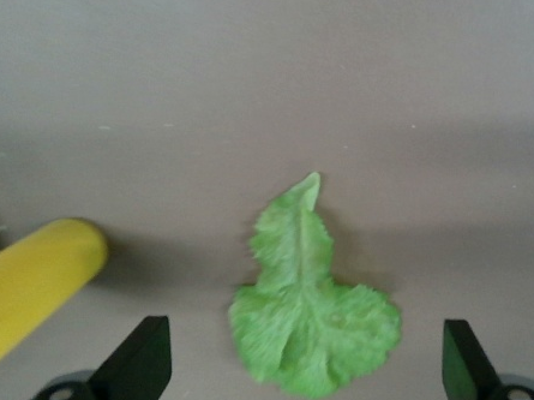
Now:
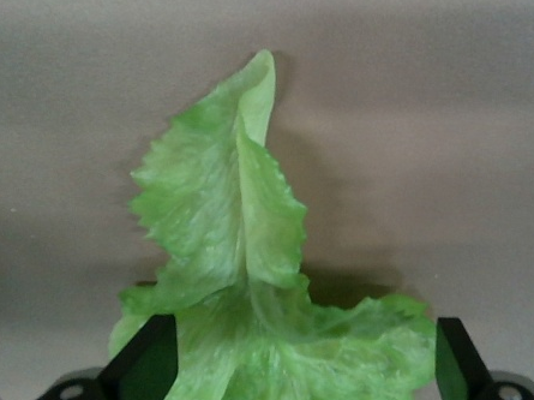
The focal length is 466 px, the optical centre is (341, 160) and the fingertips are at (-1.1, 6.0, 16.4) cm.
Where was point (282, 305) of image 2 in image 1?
[318, 291]
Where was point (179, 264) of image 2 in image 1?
[268, 272]
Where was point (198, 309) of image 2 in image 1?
[275, 296]
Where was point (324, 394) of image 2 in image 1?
[336, 351]
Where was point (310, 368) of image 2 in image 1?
[329, 333]
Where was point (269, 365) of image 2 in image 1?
[308, 331]
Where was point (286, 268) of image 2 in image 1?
[321, 270]
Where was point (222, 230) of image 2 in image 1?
[290, 254]
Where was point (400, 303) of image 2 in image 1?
[379, 295]
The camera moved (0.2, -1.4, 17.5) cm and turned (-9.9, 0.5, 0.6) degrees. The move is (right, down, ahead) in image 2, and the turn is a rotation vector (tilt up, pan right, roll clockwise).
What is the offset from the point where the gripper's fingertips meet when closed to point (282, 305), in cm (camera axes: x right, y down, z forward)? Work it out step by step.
Match in image 1: (318, 291)
Lens distortion: small
Corrected for the turn = (318, 291) rotated by (9.9, -0.5, -0.6) degrees = (316, 208)
Parallax in y = 208 − 305 = -97 px
Pixels from centre = 208 − 160 = 48 px
Depth = (focal length × move down − pixels from centre × move ahead) / parallax = (466 × (-1.4) − 48 × 17.5) / (-97) = (-652.4 − 840) / (-97) = -1492.4 / (-97) = 15.4 cm
Right of the camera = (x − centre x) × depth / focal length = (282 − 341) × 15.4 / 466 = -1.9 cm
Down from the camera = (y − centre y) × depth / focal length = (305 − 160) × 15.4 / 466 = 4.8 cm
Offset = (right, down, depth) − fingertips = (-1.9, 4.8, 15.4) − (-1.1, 6.0, 16.4) = (-0.8, -1.2, -1.0) cm
Is that point where the fingertips would close? maybe
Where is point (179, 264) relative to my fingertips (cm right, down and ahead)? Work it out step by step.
Match in image 1: (268, 272)
Lens distortion: small
Corrected for the turn = (268, 272) rotated by (9.9, -0.5, -0.6) degrees = (266, 190)
Parallax in x = 266 − 179 = 87 px
Pixels from centre = 266 − 341 = -75 px
Depth = (focal length × move right − pixels from centre × move ahead) / parallax = (466 × 0.2 − (-75) × 17.5) / 87 = (93.2 − (-1312.5)) / 87 = 1405.7 / 87 = 16.2 cm
Right of the camera = (x − centre x) × depth / focal length = (179 − 341) × 16.2 / 466 = -5.6 cm
Down from the camera = (y − centre y) × depth / focal length = (264 − 160) × 16.2 / 466 = 3.6 cm
Offset = (right, down, depth) − fingertips = (-5.6, 3.6, 16.2) − (-1.1, 6.0, 16.4) = (-4.5, -2.4, -0.2) cm
Is that point where the fingertips would close? no
